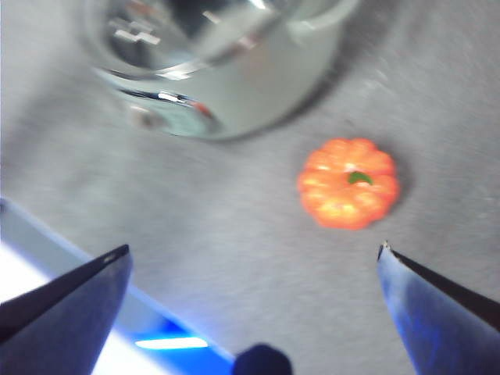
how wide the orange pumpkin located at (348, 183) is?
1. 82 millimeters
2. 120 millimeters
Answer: 1
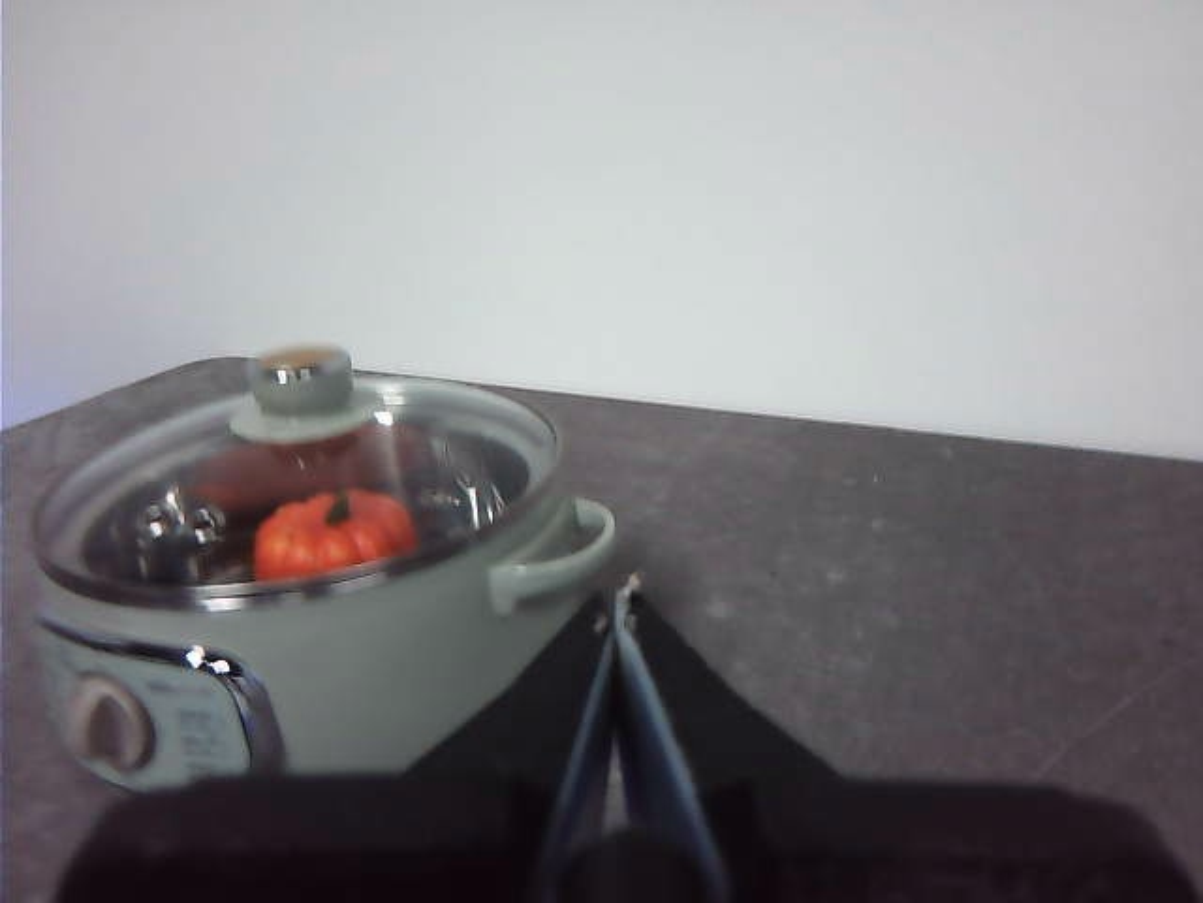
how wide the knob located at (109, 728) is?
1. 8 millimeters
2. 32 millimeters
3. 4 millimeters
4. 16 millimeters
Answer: 2
